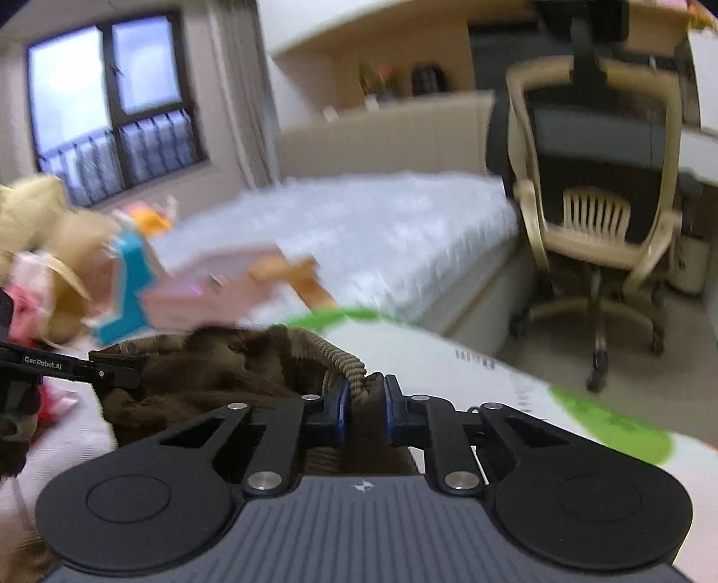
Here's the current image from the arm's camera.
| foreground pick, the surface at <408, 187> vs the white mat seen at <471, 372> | the white mat seen at <471, 372> |
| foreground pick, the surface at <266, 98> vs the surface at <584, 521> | the surface at <584, 521> |
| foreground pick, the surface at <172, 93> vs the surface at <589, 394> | the surface at <589, 394> |
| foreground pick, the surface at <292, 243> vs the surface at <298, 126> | the surface at <292, 243> |
